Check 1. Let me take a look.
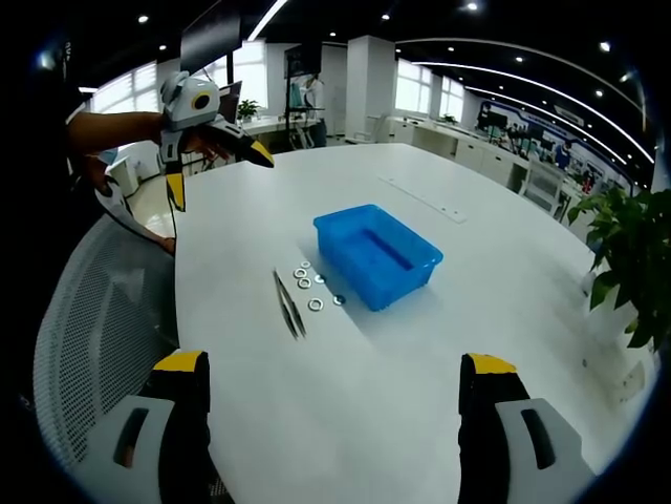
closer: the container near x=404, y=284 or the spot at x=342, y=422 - The spot at x=342, y=422.
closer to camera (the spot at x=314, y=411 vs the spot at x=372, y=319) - The spot at x=314, y=411.
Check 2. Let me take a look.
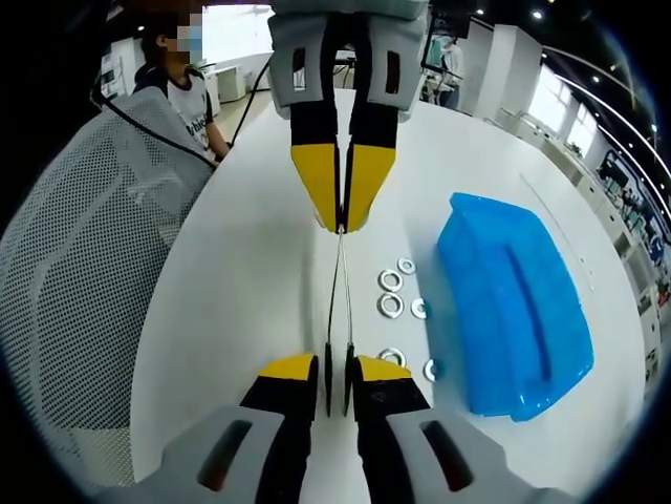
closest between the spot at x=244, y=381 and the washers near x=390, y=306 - The spot at x=244, y=381.
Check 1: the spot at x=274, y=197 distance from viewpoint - 0.519 m.
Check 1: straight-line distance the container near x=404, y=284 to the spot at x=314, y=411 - 0.174 m.
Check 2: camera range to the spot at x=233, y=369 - 0.116 m.
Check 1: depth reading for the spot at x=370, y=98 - 3.533 m.
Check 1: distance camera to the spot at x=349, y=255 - 0.277 m.
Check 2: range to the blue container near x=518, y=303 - 0.154 m.
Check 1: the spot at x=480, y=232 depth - 0.439 m.
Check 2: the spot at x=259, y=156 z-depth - 0.267 m.
